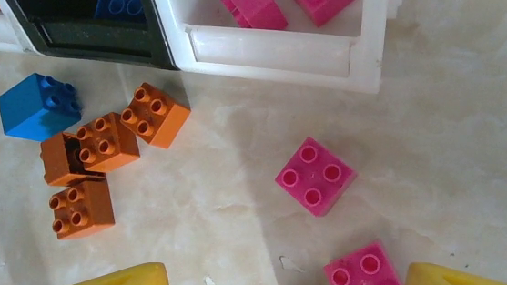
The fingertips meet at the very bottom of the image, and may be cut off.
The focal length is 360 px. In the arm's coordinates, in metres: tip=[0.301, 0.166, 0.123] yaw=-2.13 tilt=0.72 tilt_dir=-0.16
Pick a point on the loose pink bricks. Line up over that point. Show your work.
Loose pink bricks: at (314, 175)
Where the gripper would land: (346, 251)
Offset right in the image: about -0.016 m
Offset up in the image: about 0.040 m
Image right, in the arm's axes = (cos(yaw), sin(yaw)) = (cos(-2.13), sin(-2.13)) = (-0.531, -0.848)
Image up, in the arm's axes = (-sin(yaw), cos(yaw)) = (0.848, -0.531)
Move = offset right * image right + offset up * image up = -0.016 * (-0.531, -0.848) + 0.040 * (0.848, -0.531) = (0.042, -0.008) m
New position = tip + move = (0.301, 0.166) + (0.042, -0.008) = (0.343, 0.158) m
Distance to move = sqrt(0.042^2 + (-0.008)^2) = 0.043 m
Lined up before the move (within 0.02 m)? 0.043 >= 0.02, so no
